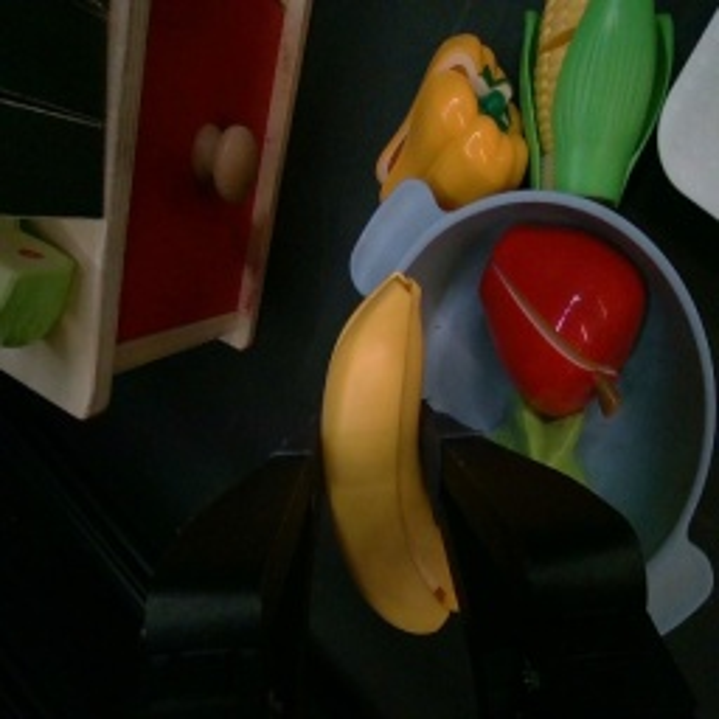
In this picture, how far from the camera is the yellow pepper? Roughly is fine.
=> 6 inches
